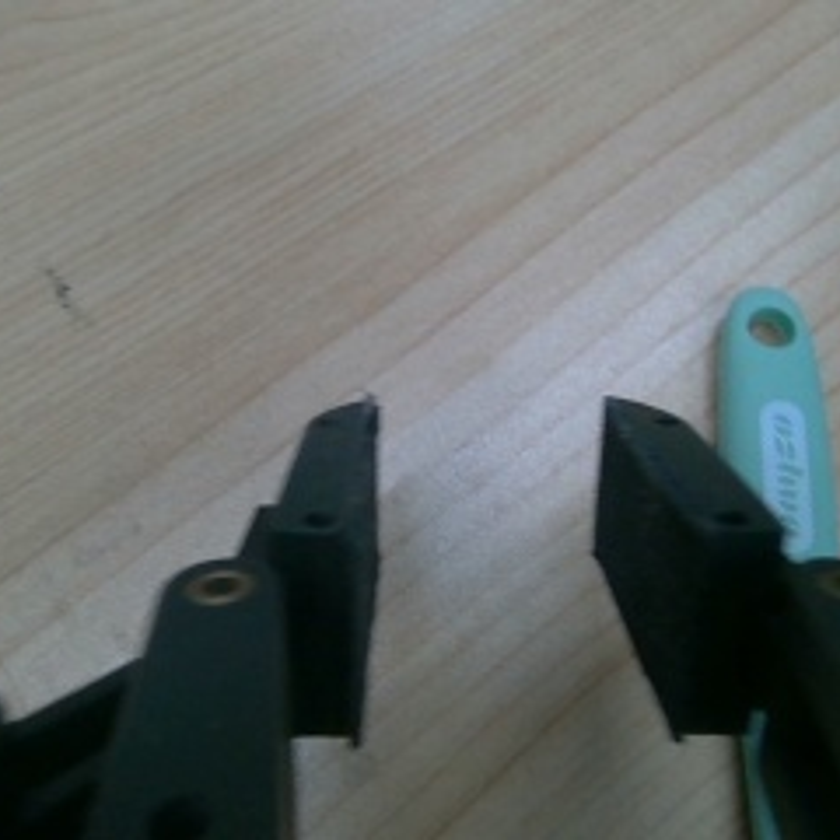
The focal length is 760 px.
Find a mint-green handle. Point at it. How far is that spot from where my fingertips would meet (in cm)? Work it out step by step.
Where the fingertips would meet: pixel (474, 470), depth ≈ 11.4 cm
Mint-green handle: pixel (771, 397), depth ≈ 12.5 cm
Forward = object depth - fingertip depth = 12.5 - 11.4 = 1.1 cm
Right of the fingertips ≈ 5.0 cm
Down from the fingertips ≈ -1.1 cm
Straight-line distance = √(forward² + right² + down²) = √(1.1² + 5.0² + (-1.1)²) = 5.2 cm
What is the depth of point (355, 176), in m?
0.150
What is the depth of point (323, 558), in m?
0.074
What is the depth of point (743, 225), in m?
0.143
